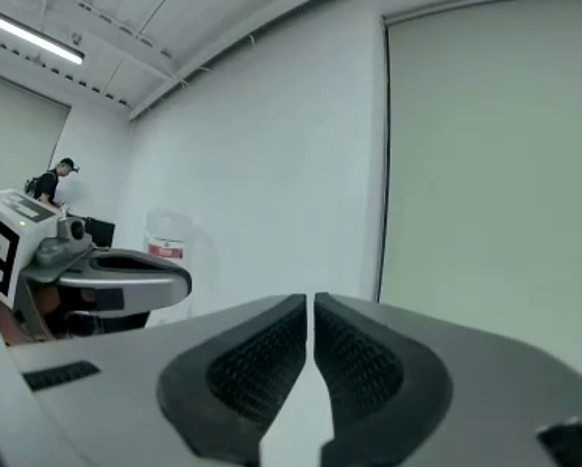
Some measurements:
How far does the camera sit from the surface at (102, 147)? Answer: 121.1 inches
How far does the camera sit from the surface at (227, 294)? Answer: 48.8 inches
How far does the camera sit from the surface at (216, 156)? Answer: 58.2 inches
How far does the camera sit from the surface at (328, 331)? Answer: 4.0 inches
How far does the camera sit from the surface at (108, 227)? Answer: 115.5 inches
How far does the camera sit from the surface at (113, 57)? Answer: 76.7 inches
